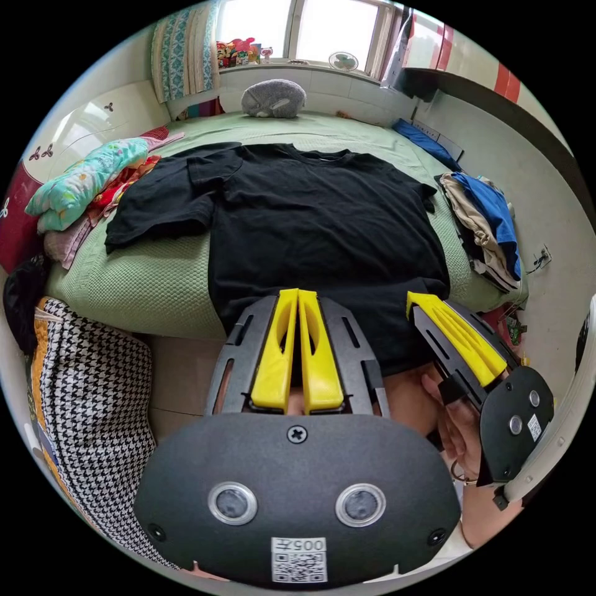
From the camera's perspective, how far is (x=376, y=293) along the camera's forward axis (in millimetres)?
267

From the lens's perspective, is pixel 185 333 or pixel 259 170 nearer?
pixel 185 333

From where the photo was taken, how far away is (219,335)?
0.319 metres

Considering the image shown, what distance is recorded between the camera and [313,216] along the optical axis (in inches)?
12.39

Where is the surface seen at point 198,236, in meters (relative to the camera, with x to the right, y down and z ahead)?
(-0.198, -0.129, 0.293)

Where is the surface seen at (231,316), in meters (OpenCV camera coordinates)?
(-0.107, 0.021, 0.259)

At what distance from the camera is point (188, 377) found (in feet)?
1.979

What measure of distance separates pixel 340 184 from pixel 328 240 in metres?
0.217

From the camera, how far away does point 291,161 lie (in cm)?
40.1

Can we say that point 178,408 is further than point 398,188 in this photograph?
Yes

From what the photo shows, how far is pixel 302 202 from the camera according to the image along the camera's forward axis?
13.25 inches

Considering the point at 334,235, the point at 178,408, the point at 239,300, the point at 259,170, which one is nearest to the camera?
the point at 239,300

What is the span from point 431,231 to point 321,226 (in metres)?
0.264

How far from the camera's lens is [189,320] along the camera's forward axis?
0.283 meters

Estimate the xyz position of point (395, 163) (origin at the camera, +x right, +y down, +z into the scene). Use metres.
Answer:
(0.378, -0.552, 0.495)

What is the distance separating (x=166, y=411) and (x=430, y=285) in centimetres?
100.9

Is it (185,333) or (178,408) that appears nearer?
(185,333)

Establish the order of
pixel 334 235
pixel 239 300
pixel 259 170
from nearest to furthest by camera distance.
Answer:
pixel 239 300 → pixel 334 235 → pixel 259 170

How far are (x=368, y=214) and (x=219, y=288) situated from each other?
33.3 cm

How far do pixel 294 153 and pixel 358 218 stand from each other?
1.060 ft

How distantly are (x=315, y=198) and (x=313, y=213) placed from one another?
0.200ft

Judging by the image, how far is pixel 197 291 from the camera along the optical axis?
0.270m

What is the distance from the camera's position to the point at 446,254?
317mm
